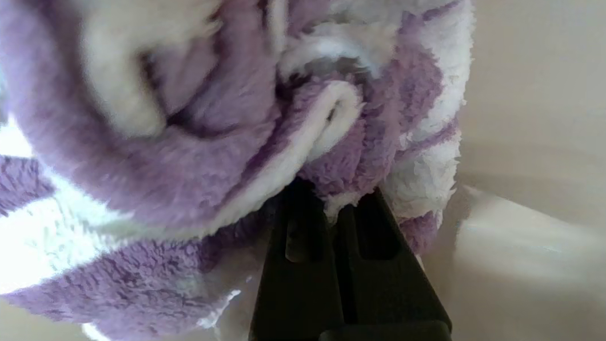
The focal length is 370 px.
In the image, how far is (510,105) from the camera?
0.15 meters

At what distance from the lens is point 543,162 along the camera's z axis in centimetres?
16.3

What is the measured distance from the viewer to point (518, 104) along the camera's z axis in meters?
0.16

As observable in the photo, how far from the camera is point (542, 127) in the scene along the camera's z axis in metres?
0.16

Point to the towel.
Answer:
[172,125]

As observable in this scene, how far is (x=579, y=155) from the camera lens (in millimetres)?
162

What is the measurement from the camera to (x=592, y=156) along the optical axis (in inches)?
6.37
